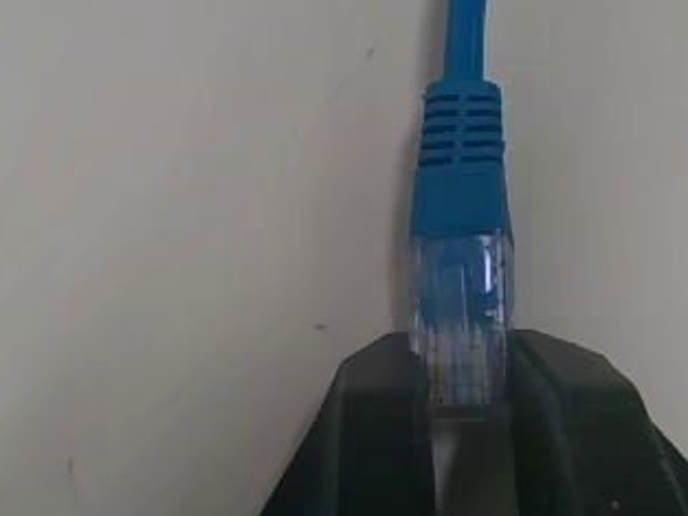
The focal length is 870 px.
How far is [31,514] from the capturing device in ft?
0.33

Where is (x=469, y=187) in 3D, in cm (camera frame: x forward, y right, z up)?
(10.0, 1.4, 0.8)

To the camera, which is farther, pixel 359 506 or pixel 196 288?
pixel 196 288

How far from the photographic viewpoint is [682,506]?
65mm

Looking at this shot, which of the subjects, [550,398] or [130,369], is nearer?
[550,398]

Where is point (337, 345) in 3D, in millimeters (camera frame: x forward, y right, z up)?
(103, -1, -11)

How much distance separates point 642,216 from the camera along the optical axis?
0.345ft

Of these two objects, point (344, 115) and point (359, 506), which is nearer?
point (359, 506)

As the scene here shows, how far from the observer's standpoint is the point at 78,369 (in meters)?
0.11

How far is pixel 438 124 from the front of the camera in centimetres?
10.4

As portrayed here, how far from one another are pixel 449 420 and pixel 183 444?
0.03 m

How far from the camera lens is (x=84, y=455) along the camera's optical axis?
10.1cm

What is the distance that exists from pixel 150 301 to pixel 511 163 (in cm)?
4.8

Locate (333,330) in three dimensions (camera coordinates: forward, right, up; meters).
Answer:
(0.105, -0.001, -0.009)

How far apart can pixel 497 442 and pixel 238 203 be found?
46 mm

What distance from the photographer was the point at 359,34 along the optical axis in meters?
0.13

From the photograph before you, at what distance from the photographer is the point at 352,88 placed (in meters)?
0.12

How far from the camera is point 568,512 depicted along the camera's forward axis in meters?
0.07

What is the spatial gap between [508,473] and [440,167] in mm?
36

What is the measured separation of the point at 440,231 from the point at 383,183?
0.70 inches

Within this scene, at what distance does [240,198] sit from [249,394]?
2.7 centimetres
